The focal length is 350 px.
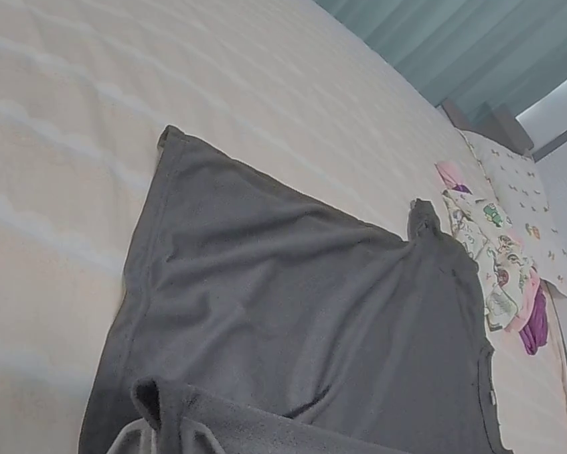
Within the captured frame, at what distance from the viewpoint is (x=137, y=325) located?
0.187 m

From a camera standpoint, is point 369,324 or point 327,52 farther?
point 327,52

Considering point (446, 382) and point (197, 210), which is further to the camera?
point (446, 382)

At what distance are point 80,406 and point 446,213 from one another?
0.748 meters

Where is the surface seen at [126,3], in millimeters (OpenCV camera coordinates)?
(-180, -296, 372)

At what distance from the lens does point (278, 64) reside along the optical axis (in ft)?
1.800

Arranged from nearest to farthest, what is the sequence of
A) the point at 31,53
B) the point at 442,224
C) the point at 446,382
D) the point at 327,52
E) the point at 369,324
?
the point at 31,53, the point at 369,324, the point at 446,382, the point at 442,224, the point at 327,52

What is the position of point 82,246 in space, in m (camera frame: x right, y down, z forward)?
(-0.122, 0.011, 0.188)

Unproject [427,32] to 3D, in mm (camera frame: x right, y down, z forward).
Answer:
(704, -868, 1515)

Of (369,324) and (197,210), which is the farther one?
(369,324)

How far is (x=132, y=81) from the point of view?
296mm

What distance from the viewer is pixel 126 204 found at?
8.96 inches

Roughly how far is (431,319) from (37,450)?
458mm

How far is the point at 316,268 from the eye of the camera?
1.070ft

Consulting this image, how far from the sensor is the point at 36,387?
0.133 metres

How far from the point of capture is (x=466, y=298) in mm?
578

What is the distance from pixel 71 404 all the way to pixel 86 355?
0.028m

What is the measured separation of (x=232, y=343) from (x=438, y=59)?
6.007 feet

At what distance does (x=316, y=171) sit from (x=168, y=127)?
210mm

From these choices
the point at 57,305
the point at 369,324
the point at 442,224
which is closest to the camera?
the point at 57,305

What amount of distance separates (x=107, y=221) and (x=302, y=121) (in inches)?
13.41

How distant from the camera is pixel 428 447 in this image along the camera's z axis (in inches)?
13.36

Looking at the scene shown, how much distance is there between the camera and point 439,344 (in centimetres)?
44.2
